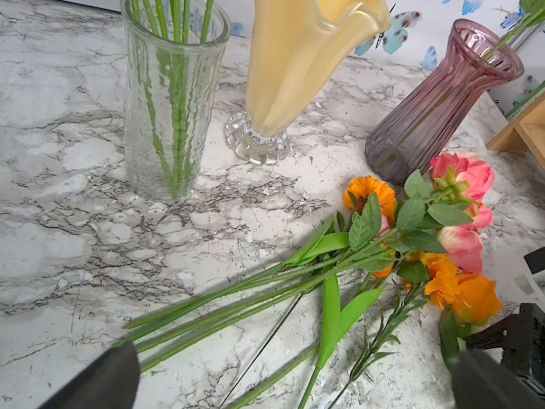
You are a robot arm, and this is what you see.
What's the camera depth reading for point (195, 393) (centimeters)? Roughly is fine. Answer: 32 centimetres
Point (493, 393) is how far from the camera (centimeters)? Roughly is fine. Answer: 8 centimetres
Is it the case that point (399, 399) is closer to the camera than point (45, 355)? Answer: no
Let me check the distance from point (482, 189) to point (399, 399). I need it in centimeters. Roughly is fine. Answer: 26 centimetres
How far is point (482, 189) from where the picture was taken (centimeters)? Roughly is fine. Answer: 43 centimetres
